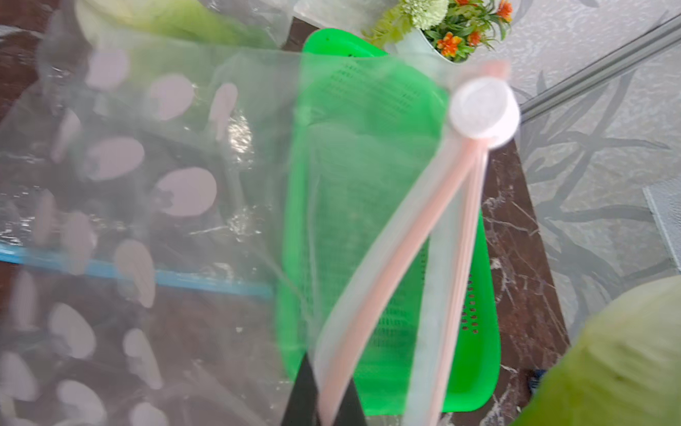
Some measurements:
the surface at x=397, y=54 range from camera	48.1 cm
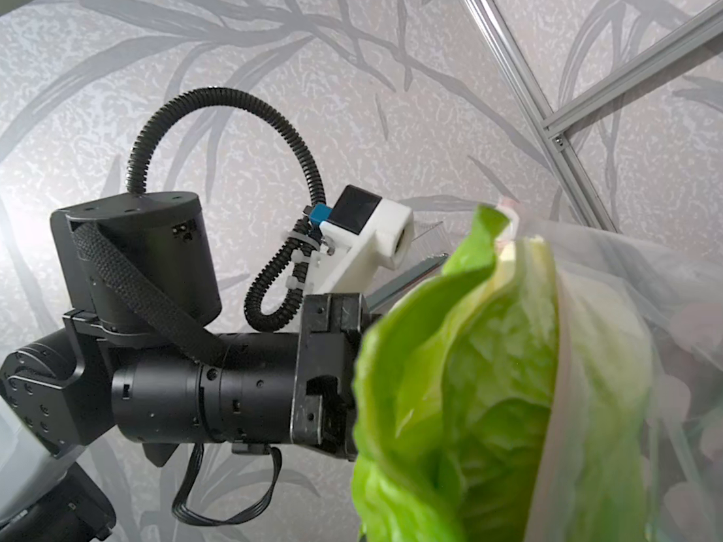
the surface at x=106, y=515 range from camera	42.1 cm
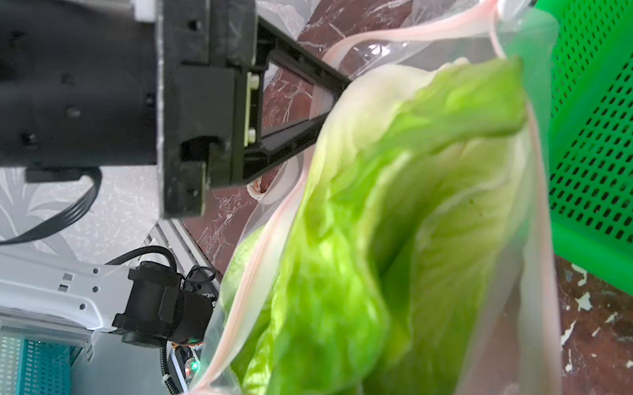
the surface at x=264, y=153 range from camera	14.3 cm
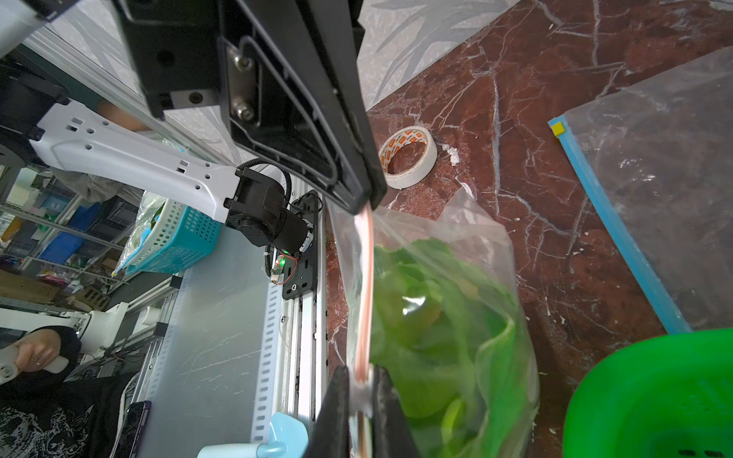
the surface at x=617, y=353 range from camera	13.4 cm
